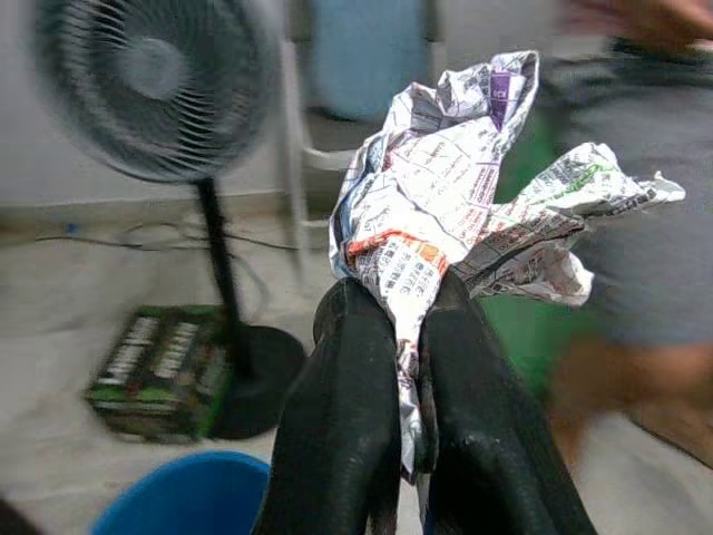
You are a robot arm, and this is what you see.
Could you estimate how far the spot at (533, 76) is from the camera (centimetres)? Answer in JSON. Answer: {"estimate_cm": 10.8}
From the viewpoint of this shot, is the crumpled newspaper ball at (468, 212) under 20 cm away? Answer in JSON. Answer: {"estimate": true}
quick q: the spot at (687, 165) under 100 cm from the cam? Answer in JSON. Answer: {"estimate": true}
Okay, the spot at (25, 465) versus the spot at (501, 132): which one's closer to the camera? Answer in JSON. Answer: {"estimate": "spot at (501, 132)"}
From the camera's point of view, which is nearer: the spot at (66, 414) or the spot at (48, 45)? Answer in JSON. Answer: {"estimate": "spot at (48, 45)"}
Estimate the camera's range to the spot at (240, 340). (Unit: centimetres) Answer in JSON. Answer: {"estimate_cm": 88.9}
